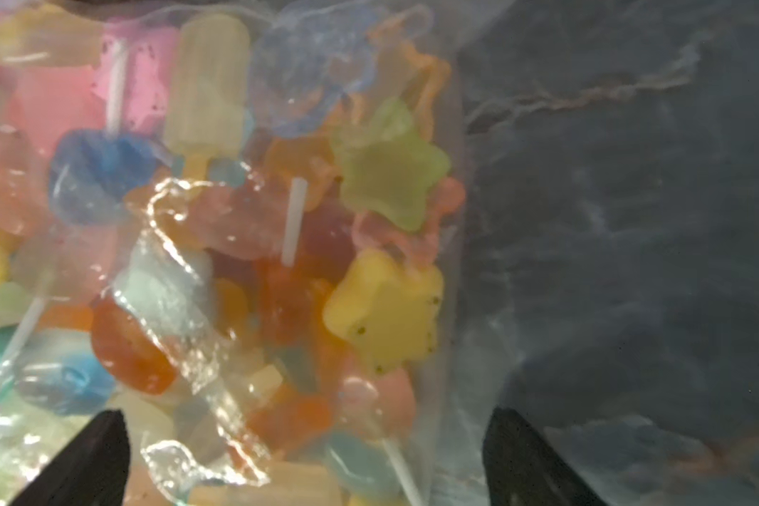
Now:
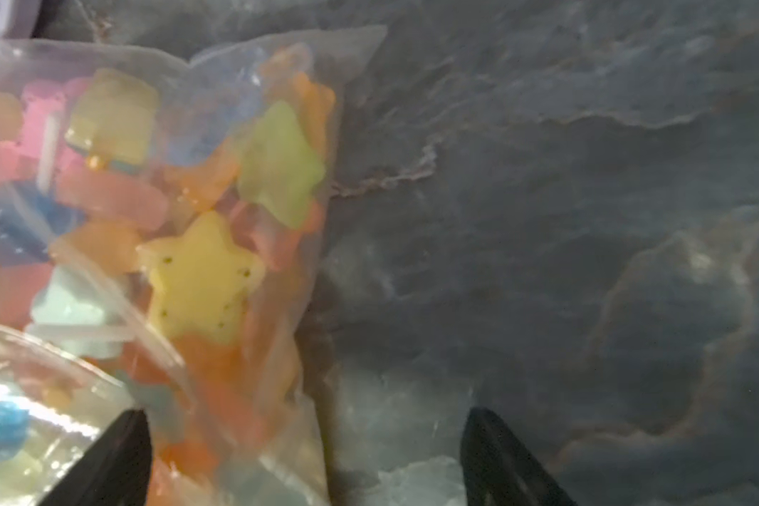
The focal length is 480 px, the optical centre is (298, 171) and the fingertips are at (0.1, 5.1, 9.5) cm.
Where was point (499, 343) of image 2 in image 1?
[743, 293]
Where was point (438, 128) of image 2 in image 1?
[709, 22]
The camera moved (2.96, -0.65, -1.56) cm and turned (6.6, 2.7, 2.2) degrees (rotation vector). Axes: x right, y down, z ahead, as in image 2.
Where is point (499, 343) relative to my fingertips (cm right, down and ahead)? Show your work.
Same point in image 1: (743, 293)
Lens distortion: small
Corrected for the turn = (743, 293) rotated by (-6.6, -2.7, -2.2) degrees = (722, 330)
Shift in x = 722 - 499 = 223 px
Pixels from centre = 722 - 298 = 424 px
Depth = (focal length × move right - pixels from centre × move ahead) / shift = (480 × 2.96 - 424 × (-1.56)) / 223 = (1420.8 - (-661.44)) / 223 = 2082.24 / 223 = 9.3 cm
Right of the camera ≈ 3.9 cm
Down from the camera ≈ 3.1 cm
Offset = (right, down, depth) - fingertips = (3.9, 3.1, 9.3) - (0.1, 5.1, 9.5) = (3.8, -2.0, -0.2) cm
Between the fingers? no
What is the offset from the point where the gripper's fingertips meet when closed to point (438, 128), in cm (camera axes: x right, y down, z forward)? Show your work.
Same point in image 1: (709, 22)
Lens distortion: small
Corrected for the turn = (709, 22) rotated by (-6.6, -2.7, -2.2) degrees = (656, 71)
Shift in x = 656 - 438 = 218 px
Pixels from centre = 656 - 298 = 358 px
Depth = (focal length × move right - pixels from centre × move ahead) / shift = (480 × 2.96 - 358 × (-1.56)) / 218 = (1420.8 - (-558.48)) / 218 = 1979.28 / 218 = 9.1 cm
Right of the camera = (x - centre x) × depth / focal length = (438 - 298) × 9.1 / 480 = 2.7 cm
Down from the camera = (y - centre y) × depth / focal length = (128 - 171) × 9.1 / 480 = -0.8 cm
Offset = (right, down, depth) - fingertips = (2.7, -0.8, 9.1) - (0.1, 5.1, 9.5) = (2.6, -5.9, -0.4) cm
Between the fingers? no
